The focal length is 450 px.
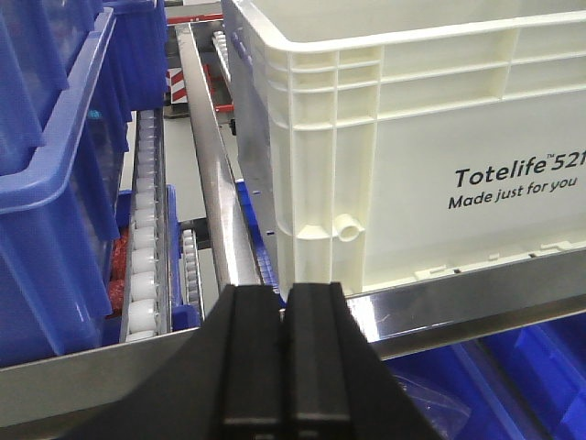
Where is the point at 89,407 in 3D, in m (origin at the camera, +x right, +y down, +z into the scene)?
(-0.145, 0.157, 0.346)

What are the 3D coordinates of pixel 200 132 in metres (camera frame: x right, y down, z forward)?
(-0.117, -0.097, 0.650)

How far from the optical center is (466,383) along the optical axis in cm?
77.8

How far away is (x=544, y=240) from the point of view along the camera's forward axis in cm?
40.6

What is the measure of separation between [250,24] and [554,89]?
20.9 centimetres

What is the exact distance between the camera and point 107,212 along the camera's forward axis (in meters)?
0.429

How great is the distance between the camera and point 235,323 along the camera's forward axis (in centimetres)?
9.8

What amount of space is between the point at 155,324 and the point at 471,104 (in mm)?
296

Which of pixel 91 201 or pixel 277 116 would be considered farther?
pixel 91 201

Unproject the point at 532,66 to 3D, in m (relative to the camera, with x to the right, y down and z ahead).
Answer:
(0.161, -0.086, 0.293)

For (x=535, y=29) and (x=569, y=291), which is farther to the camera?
(x=569, y=291)

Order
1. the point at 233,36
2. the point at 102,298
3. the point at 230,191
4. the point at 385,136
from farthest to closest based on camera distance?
the point at 230,191, the point at 233,36, the point at 102,298, the point at 385,136

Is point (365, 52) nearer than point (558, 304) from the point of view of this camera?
Yes

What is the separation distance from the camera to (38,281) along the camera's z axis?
0.297 metres

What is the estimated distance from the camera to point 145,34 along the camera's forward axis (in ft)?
2.224

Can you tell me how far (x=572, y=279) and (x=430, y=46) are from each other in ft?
0.931

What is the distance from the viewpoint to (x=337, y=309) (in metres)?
0.102

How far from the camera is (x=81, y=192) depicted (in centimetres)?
37.5

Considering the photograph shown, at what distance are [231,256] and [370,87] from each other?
21.0cm

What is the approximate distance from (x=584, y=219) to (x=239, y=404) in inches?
16.72

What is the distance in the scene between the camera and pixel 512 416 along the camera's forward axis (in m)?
0.728

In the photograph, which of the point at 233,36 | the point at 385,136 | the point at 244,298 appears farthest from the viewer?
the point at 233,36

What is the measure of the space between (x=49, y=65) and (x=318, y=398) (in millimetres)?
349
